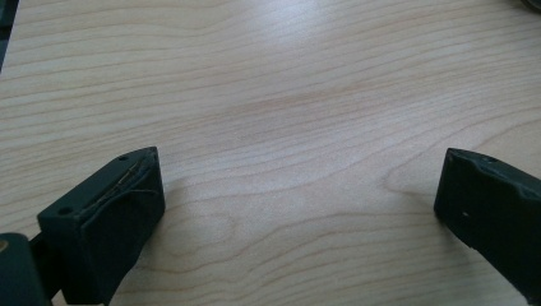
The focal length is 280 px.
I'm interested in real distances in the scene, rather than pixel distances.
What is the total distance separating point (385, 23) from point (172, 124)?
0.11 meters

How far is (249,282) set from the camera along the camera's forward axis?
0.09 meters

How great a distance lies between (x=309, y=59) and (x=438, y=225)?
8.2 centimetres

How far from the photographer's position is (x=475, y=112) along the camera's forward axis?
0.360 ft

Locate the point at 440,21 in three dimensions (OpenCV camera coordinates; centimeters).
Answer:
(8.2, -6.3, 13.1)

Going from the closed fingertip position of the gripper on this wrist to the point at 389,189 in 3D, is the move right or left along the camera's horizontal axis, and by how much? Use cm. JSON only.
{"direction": "right", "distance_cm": 3.2}

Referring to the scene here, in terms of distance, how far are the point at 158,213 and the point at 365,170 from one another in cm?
7.3

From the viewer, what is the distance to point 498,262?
6.3 centimetres

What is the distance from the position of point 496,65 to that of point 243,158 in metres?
0.12

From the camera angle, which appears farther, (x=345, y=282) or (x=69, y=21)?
(x=69, y=21)

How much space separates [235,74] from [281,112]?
0.089ft

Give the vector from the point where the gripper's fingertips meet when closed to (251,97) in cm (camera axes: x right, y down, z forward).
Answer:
(-1.8, -2.9, 0.1)

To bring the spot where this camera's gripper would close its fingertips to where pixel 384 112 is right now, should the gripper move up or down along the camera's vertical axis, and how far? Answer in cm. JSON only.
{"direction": "up", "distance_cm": 2.2}

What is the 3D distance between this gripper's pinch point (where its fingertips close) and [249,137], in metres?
0.02

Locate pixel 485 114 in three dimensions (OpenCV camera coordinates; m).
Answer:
(0.087, -0.015, 0.110)

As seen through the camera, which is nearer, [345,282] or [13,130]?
[345,282]

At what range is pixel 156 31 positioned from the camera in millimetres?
129

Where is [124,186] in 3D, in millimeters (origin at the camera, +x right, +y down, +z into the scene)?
(-35, 8, 66)

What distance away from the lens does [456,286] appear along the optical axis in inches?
3.32

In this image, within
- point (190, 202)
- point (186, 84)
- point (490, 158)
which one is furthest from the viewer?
point (186, 84)

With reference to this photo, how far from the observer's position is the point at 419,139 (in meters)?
0.10

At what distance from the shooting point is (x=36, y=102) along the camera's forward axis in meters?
0.11

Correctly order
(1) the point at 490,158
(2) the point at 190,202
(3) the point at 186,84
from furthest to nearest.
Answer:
(3) the point at 186,84, (2) the point at 190,202, (1) the point at 490,158

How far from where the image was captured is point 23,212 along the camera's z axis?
94 mm

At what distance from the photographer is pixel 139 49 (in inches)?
4.89

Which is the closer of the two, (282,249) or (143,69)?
(282,249)

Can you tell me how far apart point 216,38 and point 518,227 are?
0.12 m
